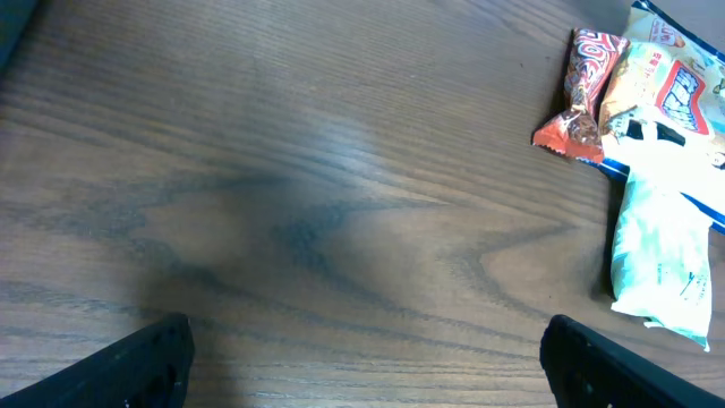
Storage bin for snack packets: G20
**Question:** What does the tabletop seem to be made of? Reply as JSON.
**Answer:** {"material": "wood"}

**Question:** Is pixel (349, 209) or is pixel (665, 20) the farther one from the camera? Tell me briefly.
**Answer:** The farther one is pixel (665, 20).

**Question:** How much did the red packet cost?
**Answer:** Can't tell from the photo.

**Question:** how far pixel (389, 387) from the spot at (668, 78)
Tell me briefly.
**Answer:** Around 37.2 centimeters, point to point.

**Question:** What distance separates the spot at (668, 78) from the camera? Tell me briefly.
**Answer:** Depth: 33.8 centimeters.

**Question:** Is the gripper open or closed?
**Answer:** Open.

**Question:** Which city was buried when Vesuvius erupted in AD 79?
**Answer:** Pompeii was buried by the eruption, along with nearby towns such as Herculaneum.

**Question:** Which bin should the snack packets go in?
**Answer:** The snack packets should go in bin G20.

**Question:** How far is pixel (96, 65) from where the picture was taken? Tell me briefly.
**Answer:** The depth is 19.7 centimeters.

